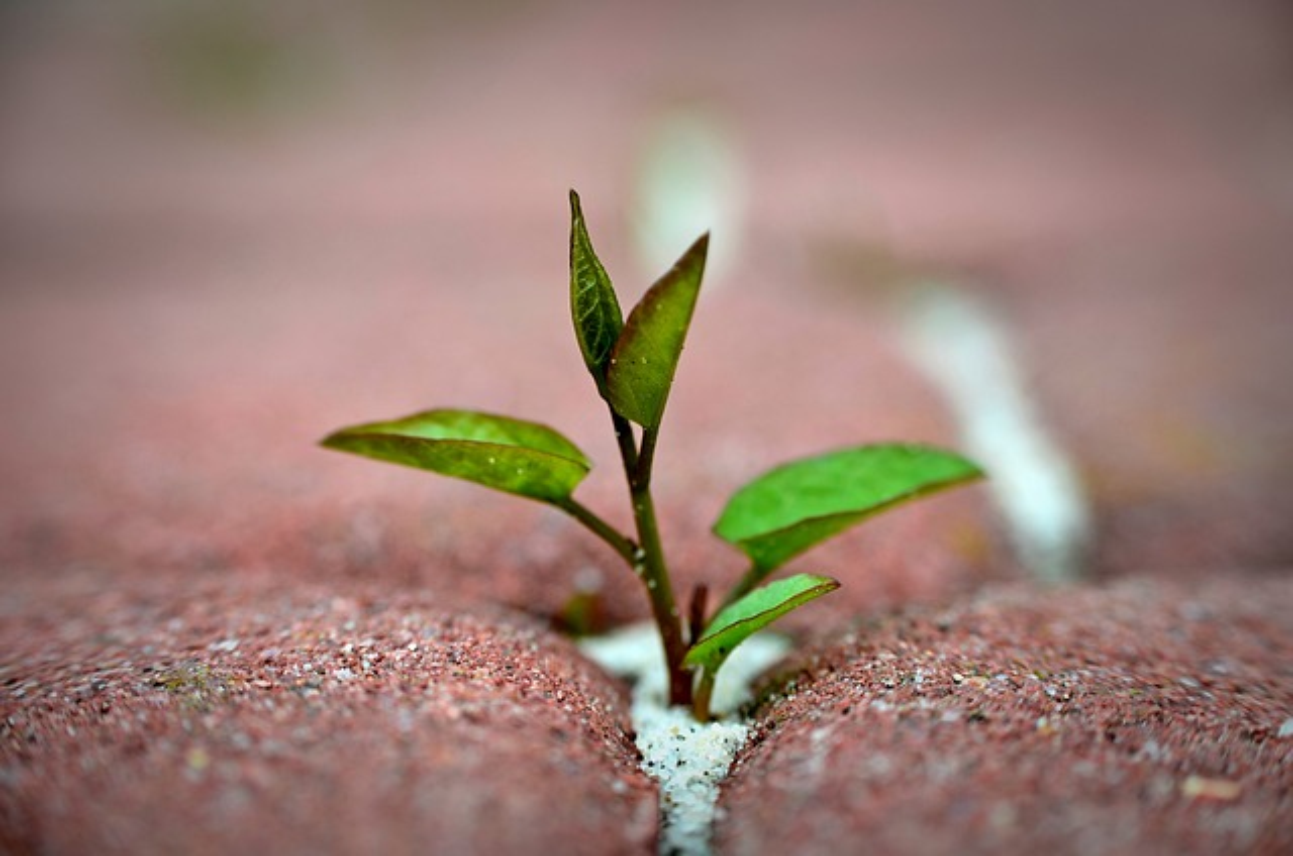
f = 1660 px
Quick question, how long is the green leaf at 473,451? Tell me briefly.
Roughly 1.0 in.
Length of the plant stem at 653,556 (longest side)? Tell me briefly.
Probably 1.2 in.
